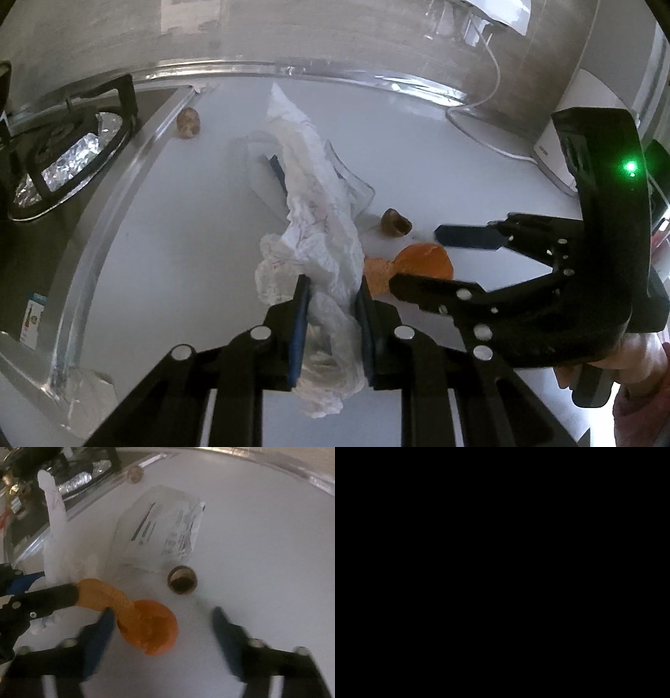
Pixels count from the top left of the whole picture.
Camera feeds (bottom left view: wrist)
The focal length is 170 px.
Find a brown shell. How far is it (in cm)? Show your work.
Position in the image: (182, 579)
Edge pixels: (167, 581), (197, 578)
Span in pixels = √((197 - 167)² + (581 - 578)²) = 30 px
True span ≈ 2.3 cm
Depth = focal length · true span / span in pixels = 170 · 2.3 / 30 = 13.0 cm
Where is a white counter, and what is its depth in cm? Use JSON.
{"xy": [273, 564], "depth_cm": 13.7}
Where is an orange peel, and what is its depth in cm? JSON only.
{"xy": [149, 627], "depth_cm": 9.7}
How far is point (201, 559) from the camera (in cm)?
15.5
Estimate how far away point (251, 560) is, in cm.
14.4
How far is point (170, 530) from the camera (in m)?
0.183
